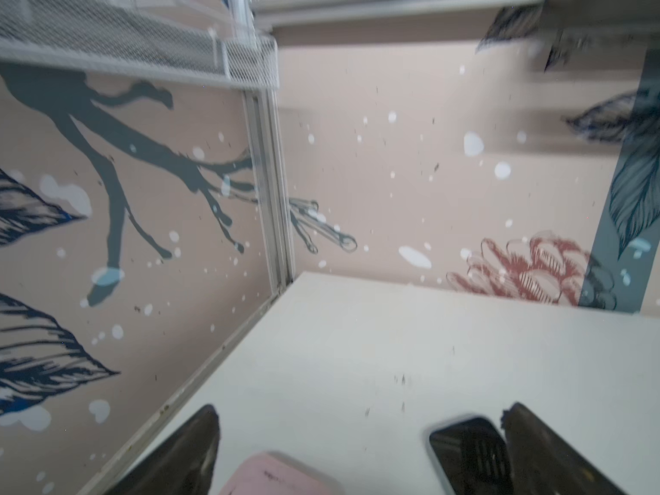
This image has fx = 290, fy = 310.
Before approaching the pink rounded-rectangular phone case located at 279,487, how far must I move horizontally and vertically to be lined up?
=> Left 2.5 inches, down 6.7 inches
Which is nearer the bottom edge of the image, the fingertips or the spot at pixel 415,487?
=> The spot at pixel 415,487
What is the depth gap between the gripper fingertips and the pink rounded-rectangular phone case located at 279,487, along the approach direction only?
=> Approx. 2.5 inches
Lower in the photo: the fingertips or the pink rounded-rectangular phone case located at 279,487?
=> The pink rounded-rectangular phone case located at 279,487
